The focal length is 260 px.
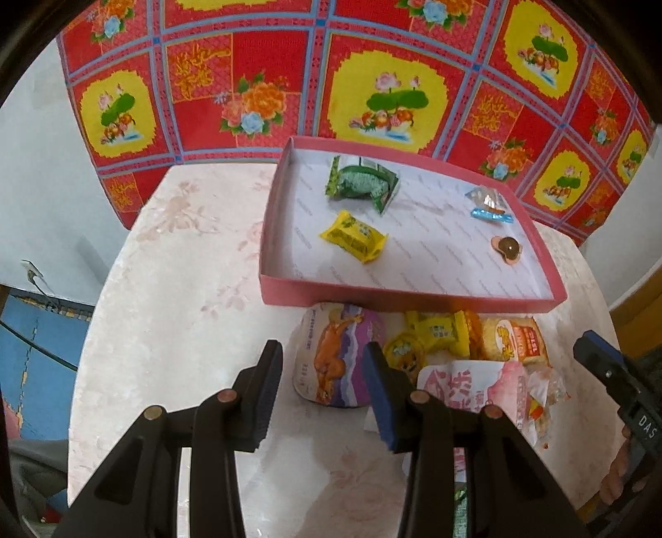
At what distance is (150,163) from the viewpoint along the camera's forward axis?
0.23 metres

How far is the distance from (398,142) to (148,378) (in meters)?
0.30

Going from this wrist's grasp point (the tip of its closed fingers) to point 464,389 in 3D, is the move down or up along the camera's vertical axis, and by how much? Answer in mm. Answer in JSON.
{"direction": "down", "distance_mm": 22}

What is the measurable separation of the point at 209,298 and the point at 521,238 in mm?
329

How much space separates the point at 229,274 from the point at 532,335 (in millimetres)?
239

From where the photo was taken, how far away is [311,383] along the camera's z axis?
122mm

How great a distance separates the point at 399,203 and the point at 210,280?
18.5 cm

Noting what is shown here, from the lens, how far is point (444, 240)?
8.40 inches

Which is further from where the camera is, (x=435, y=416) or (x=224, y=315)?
(x=224, y=315)

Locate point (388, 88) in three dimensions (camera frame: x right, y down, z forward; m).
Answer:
(0.063, -0.180, 0.179)

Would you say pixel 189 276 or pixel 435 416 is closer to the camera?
pixel 435 416

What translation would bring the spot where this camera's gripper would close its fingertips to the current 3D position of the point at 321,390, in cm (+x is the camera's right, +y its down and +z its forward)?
(0.1, 2.0, -1.0)

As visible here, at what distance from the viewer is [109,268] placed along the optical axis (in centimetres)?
41.3

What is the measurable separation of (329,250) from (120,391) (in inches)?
7.04

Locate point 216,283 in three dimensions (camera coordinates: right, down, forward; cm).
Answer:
(-7.1, 0.1, 16.3)

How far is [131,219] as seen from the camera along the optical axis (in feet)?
0.98

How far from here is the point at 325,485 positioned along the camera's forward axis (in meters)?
0.10

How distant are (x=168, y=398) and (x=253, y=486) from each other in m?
0.07

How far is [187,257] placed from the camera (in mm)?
171

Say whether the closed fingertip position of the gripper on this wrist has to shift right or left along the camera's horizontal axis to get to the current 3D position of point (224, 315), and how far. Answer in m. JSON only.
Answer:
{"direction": "left", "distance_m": 0.061}

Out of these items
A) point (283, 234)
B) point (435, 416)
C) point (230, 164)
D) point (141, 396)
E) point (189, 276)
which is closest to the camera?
point (435, 416)

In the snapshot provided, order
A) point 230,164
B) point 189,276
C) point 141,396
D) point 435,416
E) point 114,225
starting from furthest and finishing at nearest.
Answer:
point 114,225, point 230,164, point 189,276, point 141,396, point 435,416

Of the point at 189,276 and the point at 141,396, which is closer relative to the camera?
the point at 141,396

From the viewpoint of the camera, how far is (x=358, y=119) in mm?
210

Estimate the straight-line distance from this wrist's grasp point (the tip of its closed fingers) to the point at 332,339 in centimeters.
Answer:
0.9

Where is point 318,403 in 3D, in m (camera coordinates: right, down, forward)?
(-0.001, 0.064, 0.123)

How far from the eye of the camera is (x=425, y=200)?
0.795 feet
